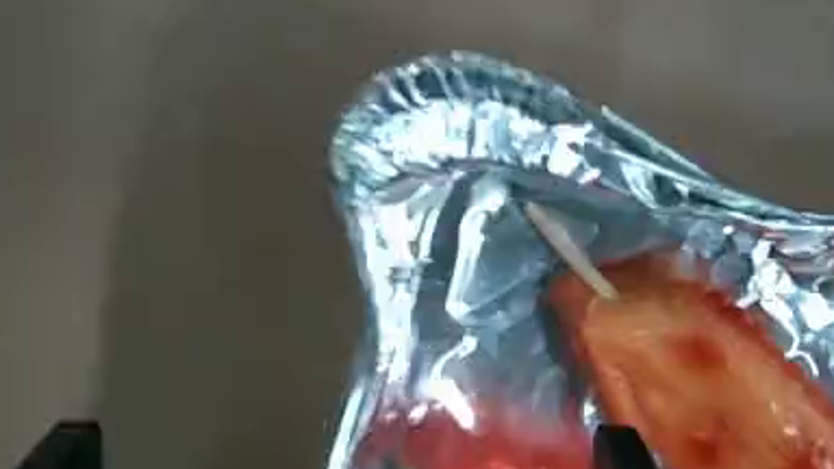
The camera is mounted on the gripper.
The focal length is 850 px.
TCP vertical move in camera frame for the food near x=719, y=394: Up
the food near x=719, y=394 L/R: Right
